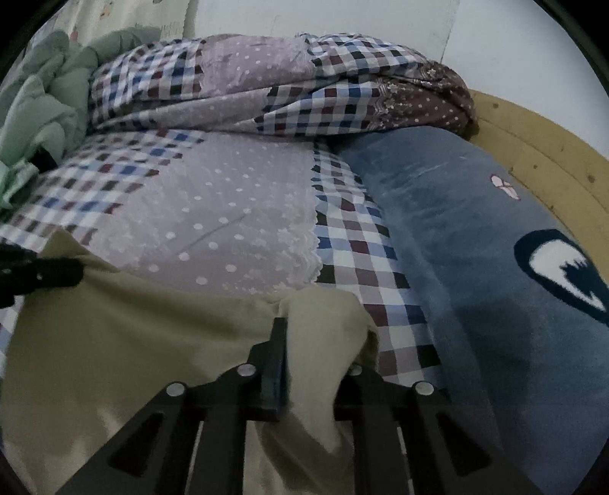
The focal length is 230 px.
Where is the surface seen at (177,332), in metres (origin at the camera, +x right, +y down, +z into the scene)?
(-0.077, 0.044, 0.129)

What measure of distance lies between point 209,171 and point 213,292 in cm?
21.9

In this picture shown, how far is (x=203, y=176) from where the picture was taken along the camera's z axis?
301mm

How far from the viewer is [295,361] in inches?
3.16

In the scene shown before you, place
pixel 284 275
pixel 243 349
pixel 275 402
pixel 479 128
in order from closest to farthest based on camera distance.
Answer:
1. pixel 275 402
2. pixel 243 349
3. pixel 284 275
4. pixel 479 128

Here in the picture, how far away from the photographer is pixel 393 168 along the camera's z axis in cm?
38.5

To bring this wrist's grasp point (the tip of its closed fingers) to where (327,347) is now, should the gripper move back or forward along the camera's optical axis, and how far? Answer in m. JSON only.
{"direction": "back", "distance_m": 0.049}

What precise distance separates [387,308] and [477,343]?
0.102 meters

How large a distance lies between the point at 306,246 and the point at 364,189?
0.225m

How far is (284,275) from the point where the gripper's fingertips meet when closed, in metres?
0.099

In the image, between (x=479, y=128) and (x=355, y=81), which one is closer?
(x=355, y=81)

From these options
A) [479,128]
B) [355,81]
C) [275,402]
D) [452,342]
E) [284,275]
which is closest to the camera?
[275,402]

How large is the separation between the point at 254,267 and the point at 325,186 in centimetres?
23.1

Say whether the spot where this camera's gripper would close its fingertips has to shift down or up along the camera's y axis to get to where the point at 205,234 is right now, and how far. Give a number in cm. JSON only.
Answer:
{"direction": "up", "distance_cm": 6.6}

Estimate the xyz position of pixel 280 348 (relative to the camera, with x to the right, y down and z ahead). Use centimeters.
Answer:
(-0.8, 3.3, 8.6)

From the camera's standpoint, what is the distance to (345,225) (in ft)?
1.022

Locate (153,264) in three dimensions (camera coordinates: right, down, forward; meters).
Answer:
(-0.131, 0.001, 0.180)

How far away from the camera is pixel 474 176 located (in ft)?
0.870

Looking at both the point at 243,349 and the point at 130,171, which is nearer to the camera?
the point at 243,349

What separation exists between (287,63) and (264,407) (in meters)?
0.511

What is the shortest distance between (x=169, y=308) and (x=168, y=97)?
45.6 cm

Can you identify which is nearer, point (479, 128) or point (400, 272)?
point (400, 272)

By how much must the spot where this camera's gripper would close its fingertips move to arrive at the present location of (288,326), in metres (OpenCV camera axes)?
(-0.006, -0.010, -0.034)

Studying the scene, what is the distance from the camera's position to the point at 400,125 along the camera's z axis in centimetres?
43.7

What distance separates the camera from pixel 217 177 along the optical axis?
31.0cm

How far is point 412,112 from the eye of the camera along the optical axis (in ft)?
1.337

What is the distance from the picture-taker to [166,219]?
0.222 meters
